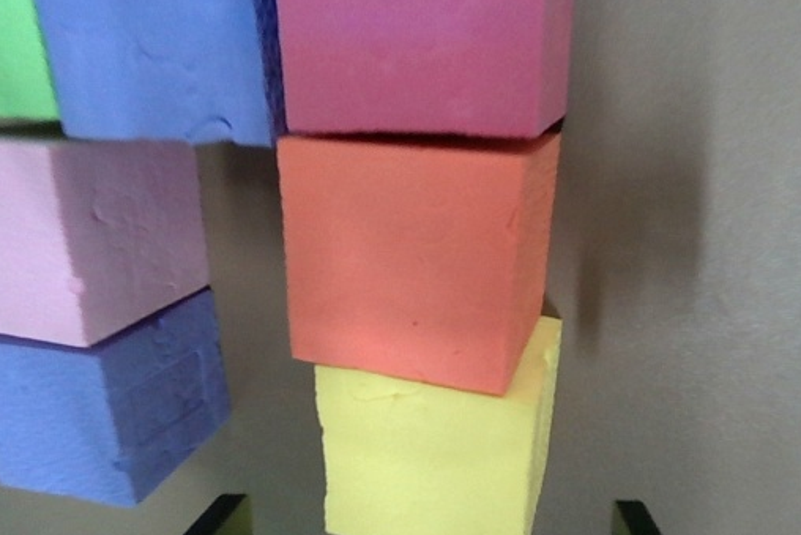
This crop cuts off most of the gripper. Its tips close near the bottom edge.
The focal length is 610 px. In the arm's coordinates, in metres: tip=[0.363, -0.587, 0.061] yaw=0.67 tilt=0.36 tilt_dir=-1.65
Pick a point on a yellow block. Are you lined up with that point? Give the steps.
Yellow block: pixel (432, 467)
Going straight down, the gripper lands at: (444, 506)
Error right in the image ≈ -0.003 m
Error up in the image ≈ 0.012 m
Image right, in the arm's axes = (cos(yaw), sin(yaw)) = (cos(0.67), sin(0.67)) = (0.784, 0.621)
Image up, in the arm's axes = (-sin(yaw), cos(yaw)) = (-0.621, 0.784)
Move = error right × image right + error up × image up = -0.003 × (0.784, 0.621) + 0.012 × (-0.621, 0.784) = (-0.010, 0.008) m
Target = tip + move = (0.363, -0.587) + (-0.010, 0.008) = (0.353, -0.579) m
Distance to move = √((-0.010)² + 0.008²) = 0.013 m
Lined up (within 0.02 m)? 0.013 < 0.02, so yes
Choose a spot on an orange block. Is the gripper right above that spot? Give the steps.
Orange block: pixel (415, 239)
Going straight down, the gripper lands at: (444, 506)
Error right in the image ≈ -0.003 m
Error up in the image ≈ 0.078 m
Image right, in the arm's axes = (cos(yaw), sin(yaw)) = (cos(0.67), sin(0.67)) = (0.784, 0.621)
Image up, in the arm's axes = (-sin(yaw), cos(yaw)) = (-0.621, 0.784)
Move = error right × image right + error up × image up = -0.003 × (0.784, 0.621) + 0.078 × (-0.621, 0.784) = (-0.051, 0.059) m
Target = tip + move = (0.363, -0.587) + (-0.051, 0.059) = (0.312, -0.528) m
Distance to move = √((-0.051)² + 0.059²) = 0.078 m
Lined up (within 0.02 m)? 0.078 ≥ 0.02, so no
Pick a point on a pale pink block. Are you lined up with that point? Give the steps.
Pale pink block: pixel (82, 231)
Going straight down, the gripper lands at: (444, 506)
Error right in the image ≈ -0.106 m
Error up in the image ≈ 0.075 m
Image right, in the arm's axes = (cos(yaw), sin(yaw)) = (cos(0.67), sin(0.67)) = (0.784, 0.621)
Image up, in the arm's axes = (-sin(yaw), cos(yaw)) = (-0.621, 0.784)
Move = error right × image right + error up × image up = -0.106 × (0.784, 0.621) + 0.075 × (-0.621, 0.784) = (-0.130, -0.007) m
Target = tip + move = (0.363, -0.587) + (-0.130, -0.007) = (0.233, -0.594) m
Distance to move = √((-0.130)² + (-0.007)²) = 0.130 m
Lined up (within 0.02 m)? 0.130 ≥ 0.02, so no
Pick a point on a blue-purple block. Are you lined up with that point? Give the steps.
Blue-purple block: pixel (93, 423)
Going straight down, the gripper lands at: (444, 506)
Error right in the image ≈ -0.116 m
Error up in the image ≈ 0.013 m
Image right, in the arm's axes = (cos(yaw), sin(yaw)) = (cos(0.67), sin(0.67)) = (0.784, 0.621)
Image up, in the arm's axes = (-sin(yaw), cos(yaw)) = (-0.621, 0.784)
Move = error right × image right + error up × image up = -0.116 × (0.784, 0.621) + 0.013 × (-0.621, 0.784) = (-0.099, -0.062) m
Target = tip + move = (0.363, -0.587) + (-0.099, -0.062) = (0.264, -0.649) m
Distance to move = √((-0.099)² + (-0.062)²) = 0.117 m
Lined up (within 0.02 m)? 0.117 ≥ 0.02, so no
